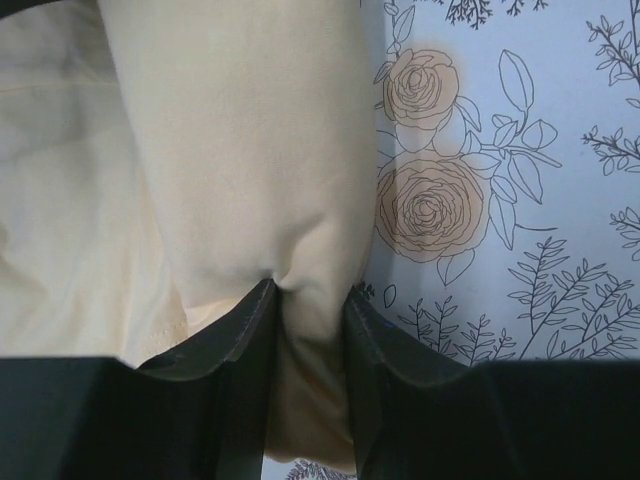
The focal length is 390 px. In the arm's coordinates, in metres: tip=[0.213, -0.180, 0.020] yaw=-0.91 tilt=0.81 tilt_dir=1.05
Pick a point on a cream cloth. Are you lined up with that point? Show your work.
Cream cloth: pixel (207, 172)
Where the gripper would land, going straight down: (308, 291)
Gap right in the image ~ -0.030 m
Gap up in the image ~ 0.044 m
Image right, in the arm's axes = (cos(yaw), sin(yaw)) = (cos(-0.91), sin(-0.91)) = (0.614, -0.790)
Image up, in the arm's axes = (-sin(yaw), cos(yaw)) = (0.790, 0.614)
Move = gap right * image right + gap up * image up = -0.030 * (0.614, -0.790) + 0.044 * (0.790, 0.614) = (0.016, 0.051) m
Target = tip + move = (0.213, -0.180) + (0.016, 0.051) = (0.229, -0.129) m
Distance to move = sqrt(0.016**2 + 0.051**2) = 0.053 m
Lined up (within 0.02 m)? 0.053 >= 0.02, so no
